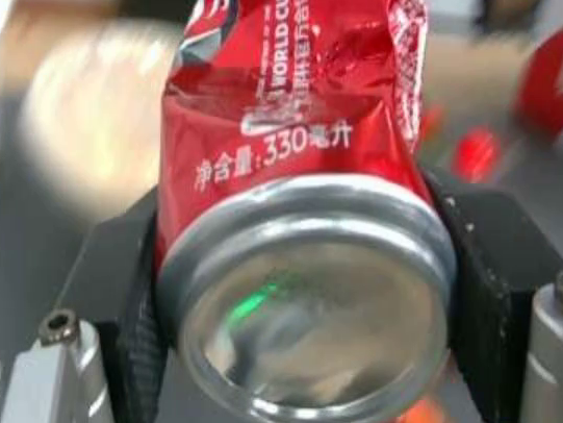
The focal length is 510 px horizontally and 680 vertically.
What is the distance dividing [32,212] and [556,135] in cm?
51.1

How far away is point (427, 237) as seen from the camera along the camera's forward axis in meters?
0.090

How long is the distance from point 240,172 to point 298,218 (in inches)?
0.48

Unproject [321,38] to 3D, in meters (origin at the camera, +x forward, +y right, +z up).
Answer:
(0.102, 0.008, 0.026)

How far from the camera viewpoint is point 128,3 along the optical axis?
22.18 inches

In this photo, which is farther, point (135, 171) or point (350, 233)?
point (135, 171)

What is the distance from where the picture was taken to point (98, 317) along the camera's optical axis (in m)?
0.083

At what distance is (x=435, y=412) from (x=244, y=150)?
0.708 feet

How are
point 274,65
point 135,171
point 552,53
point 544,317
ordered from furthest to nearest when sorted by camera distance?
point 552,53 > point 135,171 > point 274,65 > point 544,317

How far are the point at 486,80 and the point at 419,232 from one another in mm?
675

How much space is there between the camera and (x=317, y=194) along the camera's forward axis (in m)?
0.083

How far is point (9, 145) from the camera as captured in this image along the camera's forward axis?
0.372 meters

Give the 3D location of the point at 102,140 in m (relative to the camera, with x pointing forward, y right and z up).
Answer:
(0.277, -0.100, 0.030)

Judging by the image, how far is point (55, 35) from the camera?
1.809ft

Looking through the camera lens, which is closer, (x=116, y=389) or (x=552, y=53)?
(x=116, y=389)

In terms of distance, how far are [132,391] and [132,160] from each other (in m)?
0.193

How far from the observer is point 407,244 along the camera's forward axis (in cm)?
8.7

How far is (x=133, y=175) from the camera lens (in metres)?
0.255

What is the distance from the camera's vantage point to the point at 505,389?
8.9cm

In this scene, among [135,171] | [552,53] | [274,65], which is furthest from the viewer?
[552,53]

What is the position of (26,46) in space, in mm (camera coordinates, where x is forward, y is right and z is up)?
(520, -274, 133)

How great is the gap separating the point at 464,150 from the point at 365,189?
38.0 cm

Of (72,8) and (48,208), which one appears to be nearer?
(48,208)
